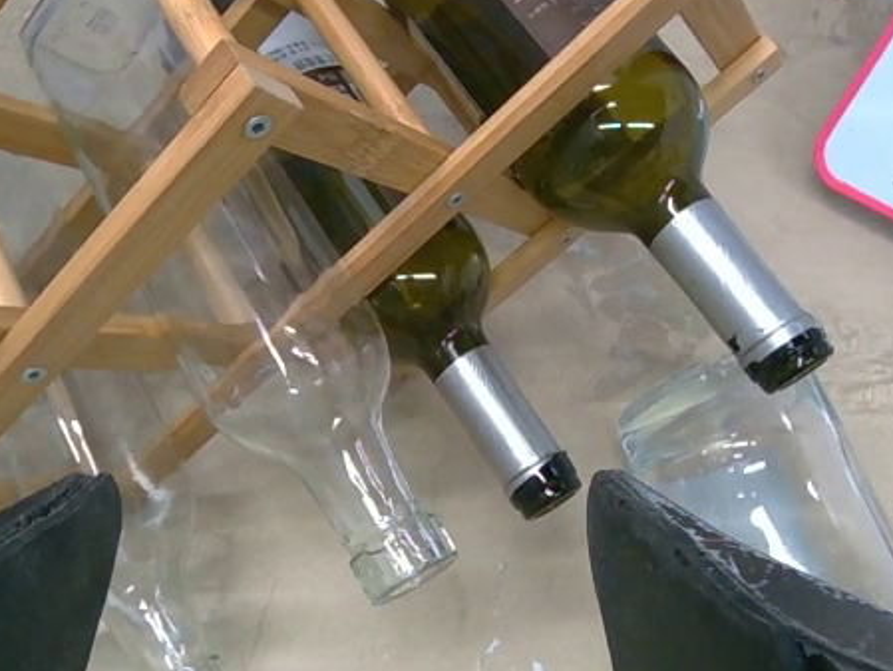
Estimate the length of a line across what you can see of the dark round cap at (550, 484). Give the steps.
True size ≈ 2.7 cm
Edge pixels: (518, 509), (574, 467)
Apparent size = √((574 − 518)² + (509 − 467)²) = 70 px
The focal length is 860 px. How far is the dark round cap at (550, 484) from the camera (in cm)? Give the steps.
Distance = focal length × true size / apparent size = 860 × 2.7 / 70 = 33.2 cm
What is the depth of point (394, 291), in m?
0.348
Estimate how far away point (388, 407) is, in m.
0.434
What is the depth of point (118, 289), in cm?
24.0
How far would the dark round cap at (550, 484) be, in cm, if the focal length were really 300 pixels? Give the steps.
Distance = focal length × true size / apparent size = 300 × 2.7 / 70 = 11.6 cm
